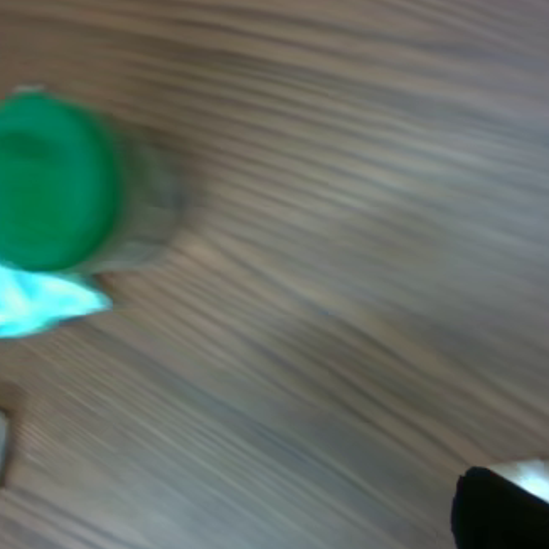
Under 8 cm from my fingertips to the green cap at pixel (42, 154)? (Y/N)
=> N
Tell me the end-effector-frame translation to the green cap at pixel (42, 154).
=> left: 6.3 cm, up: 3.5 cm, forward: 12.5 cm
